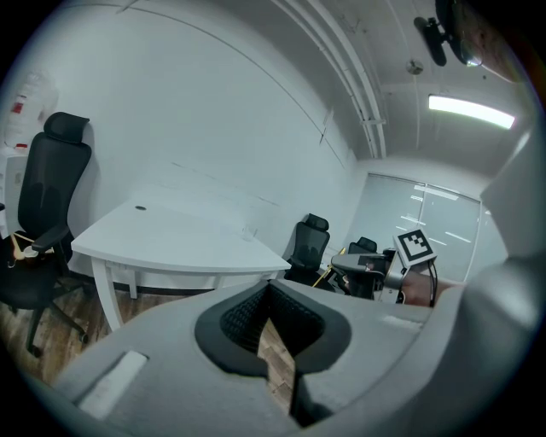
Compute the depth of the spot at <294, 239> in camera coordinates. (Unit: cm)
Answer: 173.3 cm
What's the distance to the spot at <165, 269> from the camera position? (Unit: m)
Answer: 0.316 m
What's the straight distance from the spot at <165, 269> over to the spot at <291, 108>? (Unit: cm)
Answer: 159.8 cm
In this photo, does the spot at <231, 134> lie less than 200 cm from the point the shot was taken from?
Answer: Yes
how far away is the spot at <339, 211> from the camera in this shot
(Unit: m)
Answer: 2.429 m
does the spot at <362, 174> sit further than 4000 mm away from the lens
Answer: No
